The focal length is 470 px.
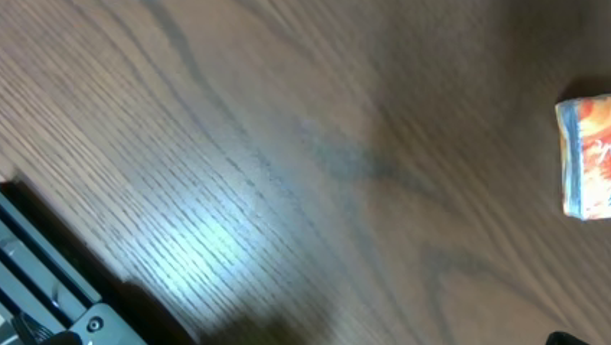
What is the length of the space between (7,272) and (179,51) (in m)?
0.187

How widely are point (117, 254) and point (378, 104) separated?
0.673 feet

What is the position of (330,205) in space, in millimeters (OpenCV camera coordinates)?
(17, 22, 313)

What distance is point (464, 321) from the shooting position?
0.310m

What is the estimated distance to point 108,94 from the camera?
319 millimetres

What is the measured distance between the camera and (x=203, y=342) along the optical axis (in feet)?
1.049

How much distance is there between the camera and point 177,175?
31.8 cm

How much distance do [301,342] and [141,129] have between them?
182 mm

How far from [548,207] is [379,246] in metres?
0.113

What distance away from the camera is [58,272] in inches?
12.12

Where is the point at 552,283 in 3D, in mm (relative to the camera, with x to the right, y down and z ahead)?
(164, 74, 306)

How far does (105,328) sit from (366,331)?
0.559 ft

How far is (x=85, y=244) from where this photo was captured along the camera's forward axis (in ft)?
1.059

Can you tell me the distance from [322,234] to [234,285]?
0.070 metres

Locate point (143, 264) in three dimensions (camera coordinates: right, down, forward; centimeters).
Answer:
(-11.2, 6.4, 32.1)

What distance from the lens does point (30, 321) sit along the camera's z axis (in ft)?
1.013

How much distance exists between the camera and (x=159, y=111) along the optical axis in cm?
31.8

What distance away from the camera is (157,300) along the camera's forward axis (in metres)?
0.321
